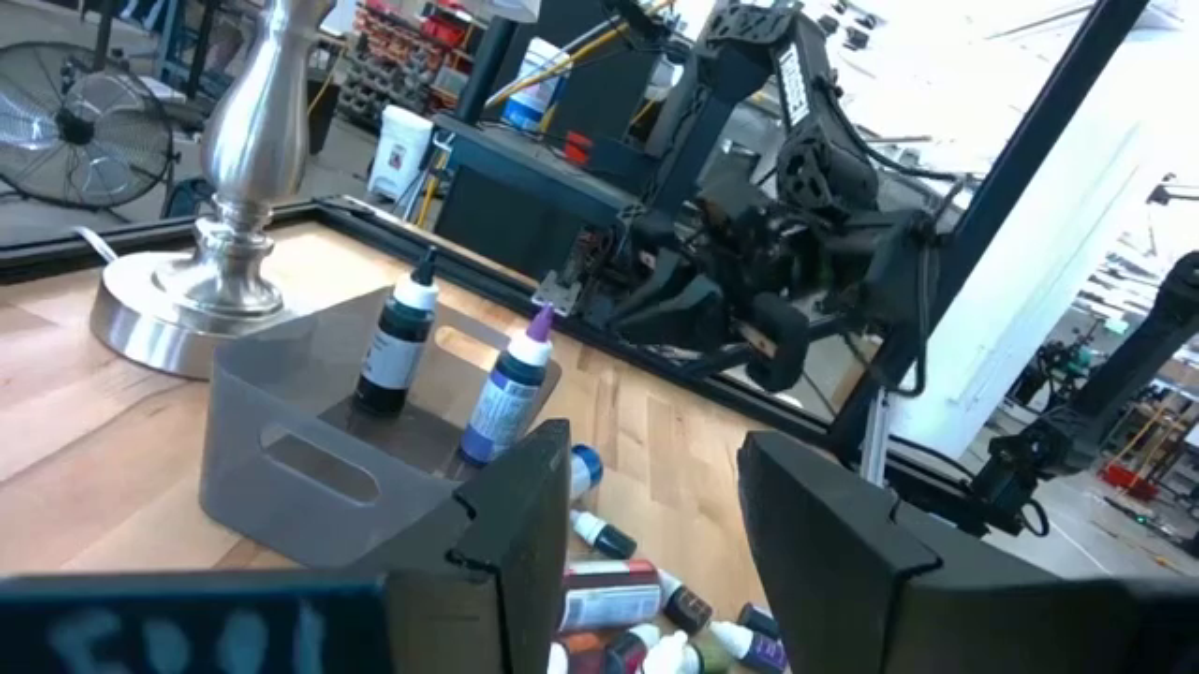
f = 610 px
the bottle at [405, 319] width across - 0.033 m
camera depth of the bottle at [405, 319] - 0.422 m
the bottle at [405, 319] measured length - 0.127 m
